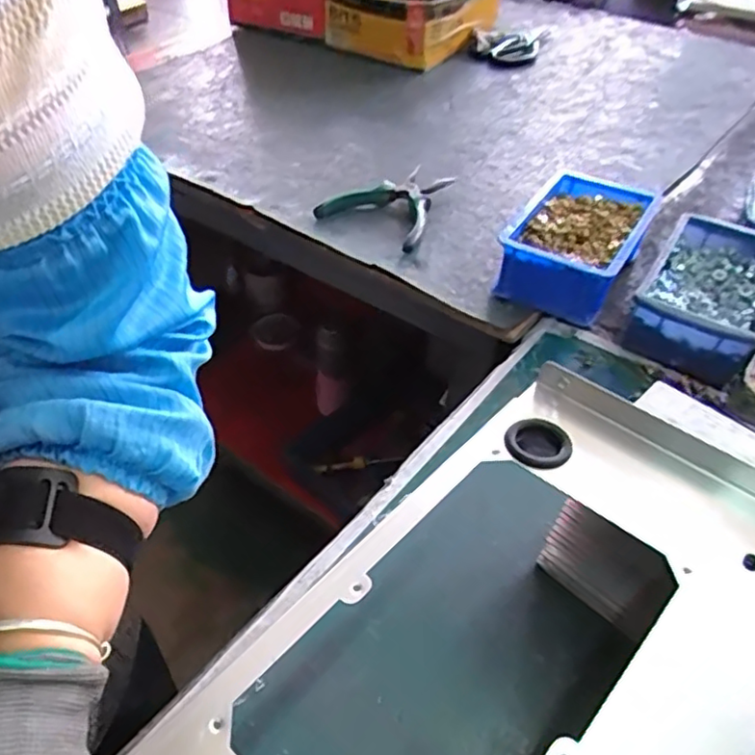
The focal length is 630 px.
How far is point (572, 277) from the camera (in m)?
0.534
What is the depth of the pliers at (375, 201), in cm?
63.4
